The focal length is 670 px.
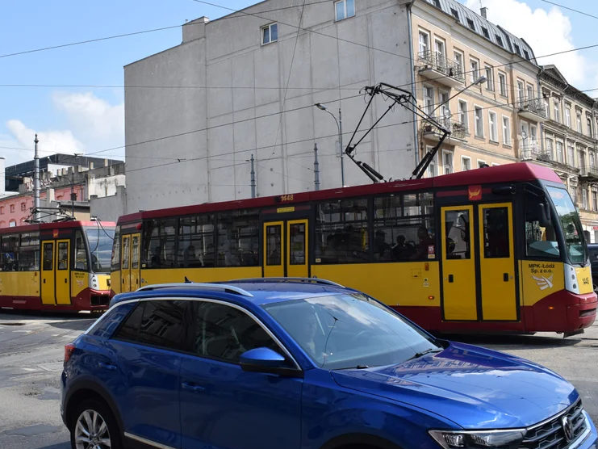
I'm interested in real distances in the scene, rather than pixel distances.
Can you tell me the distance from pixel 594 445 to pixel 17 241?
23.9 meters

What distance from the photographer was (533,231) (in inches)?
470

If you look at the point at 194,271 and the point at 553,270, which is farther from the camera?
the point at 194,271

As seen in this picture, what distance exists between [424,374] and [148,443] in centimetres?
212

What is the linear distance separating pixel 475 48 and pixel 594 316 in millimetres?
32332

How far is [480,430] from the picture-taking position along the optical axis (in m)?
3.43

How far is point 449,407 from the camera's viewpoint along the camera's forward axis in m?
3.52

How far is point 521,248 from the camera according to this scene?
12.0 metres

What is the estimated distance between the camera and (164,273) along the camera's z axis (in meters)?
18.0

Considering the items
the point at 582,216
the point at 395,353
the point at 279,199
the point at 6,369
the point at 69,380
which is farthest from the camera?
the point at 582,216

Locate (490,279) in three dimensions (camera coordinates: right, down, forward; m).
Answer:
(3.43, 0.98, 12.22)

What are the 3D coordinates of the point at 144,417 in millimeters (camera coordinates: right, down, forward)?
(-1124, 1409, 4897)

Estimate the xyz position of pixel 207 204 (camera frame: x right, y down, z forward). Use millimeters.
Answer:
(-2273, -493, 16733)

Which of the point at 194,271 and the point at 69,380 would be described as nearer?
the point at 69,380

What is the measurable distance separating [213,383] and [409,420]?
4.89 feet

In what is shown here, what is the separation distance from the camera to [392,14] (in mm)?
35272

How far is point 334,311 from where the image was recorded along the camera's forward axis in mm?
4905

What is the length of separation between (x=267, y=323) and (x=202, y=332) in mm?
595

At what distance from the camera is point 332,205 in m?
14.5

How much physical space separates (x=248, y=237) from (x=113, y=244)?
6.29 m

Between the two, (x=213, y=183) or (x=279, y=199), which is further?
(x=213, y=183)

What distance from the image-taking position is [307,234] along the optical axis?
586 inches

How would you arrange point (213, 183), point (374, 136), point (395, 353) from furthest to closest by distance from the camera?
point (213, 183) > point (374, 136) > point (395, 353)
